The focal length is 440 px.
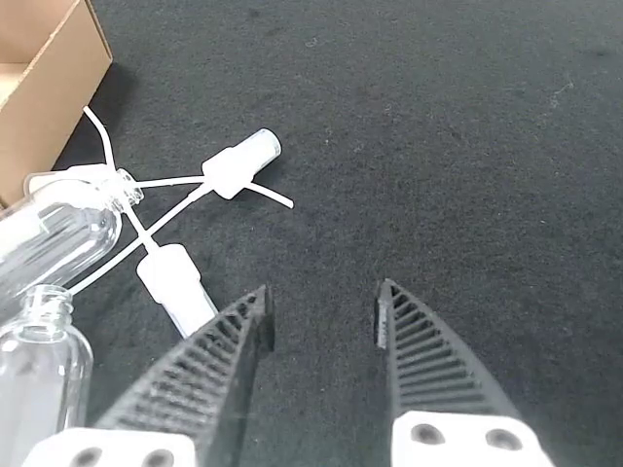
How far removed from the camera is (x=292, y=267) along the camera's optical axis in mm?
215

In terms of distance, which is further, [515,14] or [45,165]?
[515,14]

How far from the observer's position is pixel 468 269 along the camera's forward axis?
210mm

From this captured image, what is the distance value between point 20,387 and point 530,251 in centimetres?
22.2

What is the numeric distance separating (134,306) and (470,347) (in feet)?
0.502

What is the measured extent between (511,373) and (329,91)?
0.191m

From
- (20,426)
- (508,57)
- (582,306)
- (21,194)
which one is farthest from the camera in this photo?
(508,57)

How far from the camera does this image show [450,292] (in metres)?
0.203

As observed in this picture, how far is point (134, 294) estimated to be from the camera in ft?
0.698

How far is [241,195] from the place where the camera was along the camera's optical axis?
0.799 ft

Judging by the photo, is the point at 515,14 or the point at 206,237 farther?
the point at 515,14

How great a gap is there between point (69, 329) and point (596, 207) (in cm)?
25.4

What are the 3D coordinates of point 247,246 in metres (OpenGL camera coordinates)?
(-0.029, -0.009, -0.224)

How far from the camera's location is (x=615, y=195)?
0.753 ft

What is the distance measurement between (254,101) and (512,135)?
0.156m

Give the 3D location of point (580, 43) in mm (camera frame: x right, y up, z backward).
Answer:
(188, 127, -299)

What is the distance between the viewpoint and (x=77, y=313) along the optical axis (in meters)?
0.208

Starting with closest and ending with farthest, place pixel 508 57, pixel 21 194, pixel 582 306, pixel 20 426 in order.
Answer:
pixel 20 426
pixel 582 306
pixel 21 194
pixel 508 57

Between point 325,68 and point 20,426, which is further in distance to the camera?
point 325,68

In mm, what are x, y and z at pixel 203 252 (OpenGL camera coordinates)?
(-51, -12, -224)

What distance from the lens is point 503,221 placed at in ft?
0.734

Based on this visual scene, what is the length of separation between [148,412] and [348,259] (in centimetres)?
13.9

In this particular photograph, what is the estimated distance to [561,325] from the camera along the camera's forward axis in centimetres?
19.2
